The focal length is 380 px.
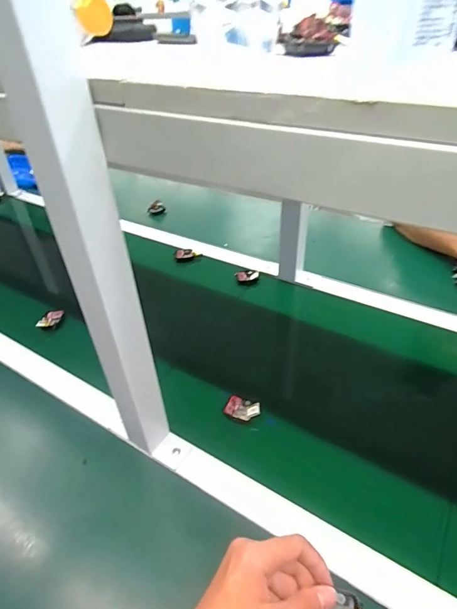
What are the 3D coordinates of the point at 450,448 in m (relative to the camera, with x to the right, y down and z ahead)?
(0.454, 0.295, 0.785)

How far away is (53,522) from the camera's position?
2.916 ft

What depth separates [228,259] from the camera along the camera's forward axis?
84.4 cm

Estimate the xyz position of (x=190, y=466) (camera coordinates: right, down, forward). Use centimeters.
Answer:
(-4.9, 20.7, 49.0)

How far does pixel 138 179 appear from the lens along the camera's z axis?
39.97 inches

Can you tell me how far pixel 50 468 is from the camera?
90.0 centimetres

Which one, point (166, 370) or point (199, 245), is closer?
point (166, 370)

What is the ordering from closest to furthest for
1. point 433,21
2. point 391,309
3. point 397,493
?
point 433,21 → point 397,493 → point 391,309

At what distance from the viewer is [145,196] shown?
3.391ft

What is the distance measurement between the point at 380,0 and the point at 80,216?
0.28 metres

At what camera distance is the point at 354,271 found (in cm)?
85.3

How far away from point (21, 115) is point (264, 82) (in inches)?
7.55

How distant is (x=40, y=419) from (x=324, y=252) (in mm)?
768

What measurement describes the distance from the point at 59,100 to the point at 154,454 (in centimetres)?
40.7

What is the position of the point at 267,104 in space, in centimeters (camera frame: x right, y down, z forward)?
(2.1, -10.7, 20.6)

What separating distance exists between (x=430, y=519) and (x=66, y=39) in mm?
548

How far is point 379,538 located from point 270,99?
455mm

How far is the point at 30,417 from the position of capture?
878 millimetres

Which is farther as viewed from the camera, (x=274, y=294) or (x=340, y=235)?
(x=340, y=235)

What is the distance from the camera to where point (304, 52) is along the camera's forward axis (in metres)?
0.30

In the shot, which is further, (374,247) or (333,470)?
(374,247)

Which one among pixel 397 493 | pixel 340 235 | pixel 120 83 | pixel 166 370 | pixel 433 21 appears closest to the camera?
pixel 433 21

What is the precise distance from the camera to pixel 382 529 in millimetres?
430
